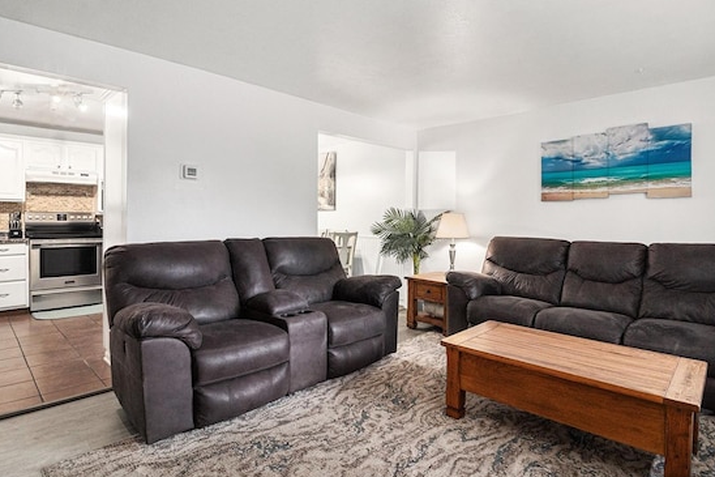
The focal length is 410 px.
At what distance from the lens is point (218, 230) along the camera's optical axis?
3680 millimetres

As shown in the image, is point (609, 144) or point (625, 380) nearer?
point (625, 380)

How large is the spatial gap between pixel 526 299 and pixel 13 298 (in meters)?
6.03

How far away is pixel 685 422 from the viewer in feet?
5.62

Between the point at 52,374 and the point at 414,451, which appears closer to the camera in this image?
the point at 414,451

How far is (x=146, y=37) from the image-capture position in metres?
2.86

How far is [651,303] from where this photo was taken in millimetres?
3199

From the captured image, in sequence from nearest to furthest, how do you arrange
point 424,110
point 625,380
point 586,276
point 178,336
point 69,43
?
point 625,380
point 178,336
point 69,43
point 586,276
point 424,110

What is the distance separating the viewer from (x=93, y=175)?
6.02m

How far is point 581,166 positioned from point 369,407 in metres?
3.18

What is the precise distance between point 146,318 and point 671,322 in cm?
344

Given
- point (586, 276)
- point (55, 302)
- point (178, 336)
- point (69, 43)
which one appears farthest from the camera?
point (55, 302)

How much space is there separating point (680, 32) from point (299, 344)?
3.25 meters

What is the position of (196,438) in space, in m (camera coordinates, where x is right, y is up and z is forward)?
(-0.89, -1.10, 2.34)

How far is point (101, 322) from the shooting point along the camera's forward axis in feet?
16.0

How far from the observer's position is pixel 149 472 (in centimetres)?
203

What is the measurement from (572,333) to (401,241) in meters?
2.50

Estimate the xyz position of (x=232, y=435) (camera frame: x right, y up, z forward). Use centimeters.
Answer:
(-70, -110, 237)

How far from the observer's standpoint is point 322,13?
247 centimetres

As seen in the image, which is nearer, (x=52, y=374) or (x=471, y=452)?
(x=471, y=452)

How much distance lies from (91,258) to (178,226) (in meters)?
3.25

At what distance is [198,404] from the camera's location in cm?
238

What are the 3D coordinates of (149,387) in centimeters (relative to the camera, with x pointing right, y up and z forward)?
(-108, -77, 220)
